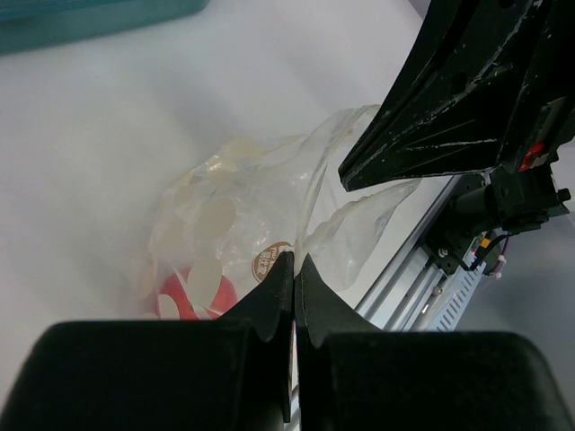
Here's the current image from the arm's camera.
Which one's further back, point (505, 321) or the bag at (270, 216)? Between point (505, 321) and the bag at (270, 216), the one lying at greater depth is point (505, 321).
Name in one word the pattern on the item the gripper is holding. Dots
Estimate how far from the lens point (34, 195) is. In camera coordinates, point (34, 195) has a depth of 0.292 metres.
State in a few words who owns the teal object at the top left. Can't tell from the photo.
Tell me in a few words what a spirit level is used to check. Whether a surface is level
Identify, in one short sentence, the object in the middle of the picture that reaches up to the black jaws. It is a see-through plastic bag.
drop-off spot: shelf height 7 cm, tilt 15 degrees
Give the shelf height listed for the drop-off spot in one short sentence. The shelf height is 7 cm.
